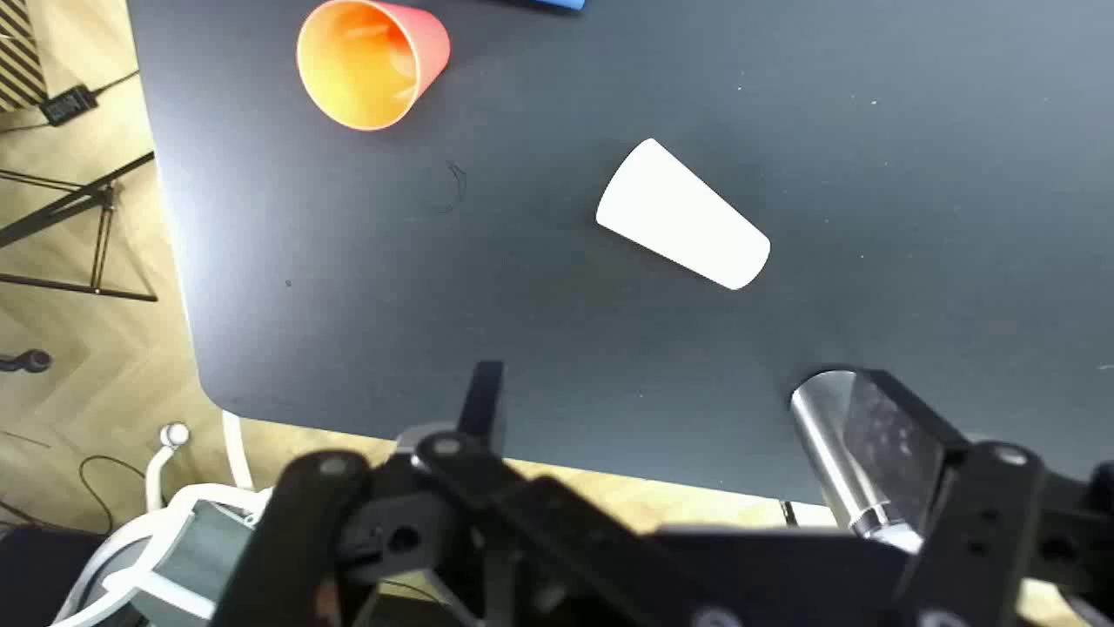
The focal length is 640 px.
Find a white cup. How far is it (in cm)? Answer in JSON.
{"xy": [683, 216], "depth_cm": 61.8}
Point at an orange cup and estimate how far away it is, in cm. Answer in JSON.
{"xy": [426, 39], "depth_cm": 51.1}
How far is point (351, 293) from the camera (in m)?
0.727
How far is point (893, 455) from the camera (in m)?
0.139
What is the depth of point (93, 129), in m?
1.471
